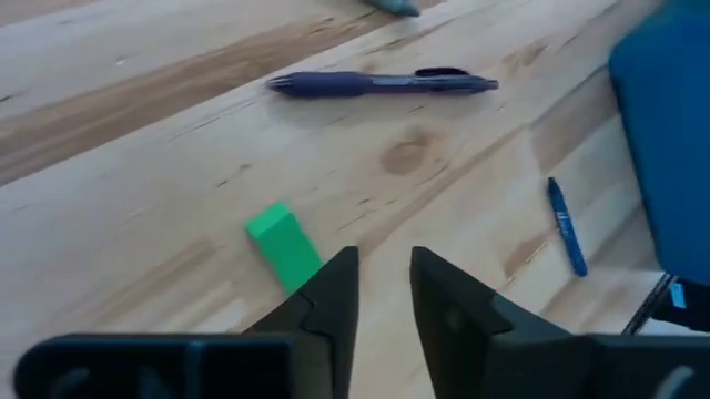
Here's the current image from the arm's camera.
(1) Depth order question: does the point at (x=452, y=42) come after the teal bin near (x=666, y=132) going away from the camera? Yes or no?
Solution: no
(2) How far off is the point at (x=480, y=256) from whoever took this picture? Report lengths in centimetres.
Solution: 23 cm
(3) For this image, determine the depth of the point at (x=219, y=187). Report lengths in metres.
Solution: 0.15 m
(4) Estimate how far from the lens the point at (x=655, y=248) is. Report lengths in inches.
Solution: 14 in
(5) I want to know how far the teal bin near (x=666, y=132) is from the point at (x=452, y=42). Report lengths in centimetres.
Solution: 21 cm
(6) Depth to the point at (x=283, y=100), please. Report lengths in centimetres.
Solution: 16 cm
